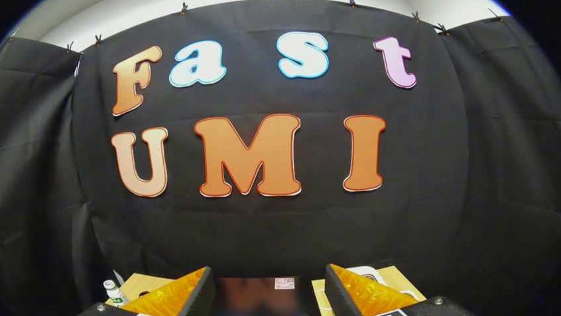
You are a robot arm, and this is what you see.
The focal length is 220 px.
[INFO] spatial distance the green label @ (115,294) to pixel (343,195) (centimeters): 79.9
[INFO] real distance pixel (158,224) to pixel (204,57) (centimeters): 75.3
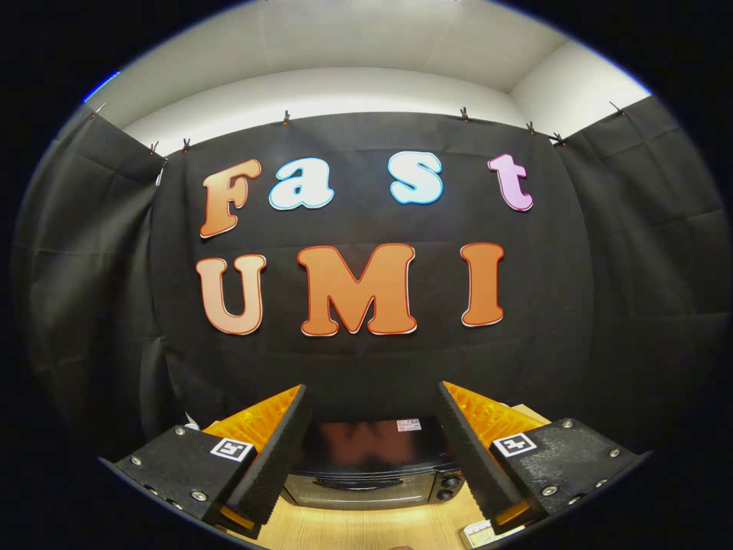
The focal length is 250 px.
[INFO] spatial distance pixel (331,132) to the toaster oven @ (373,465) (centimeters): 110.2
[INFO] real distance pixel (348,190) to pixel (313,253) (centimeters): 26.0
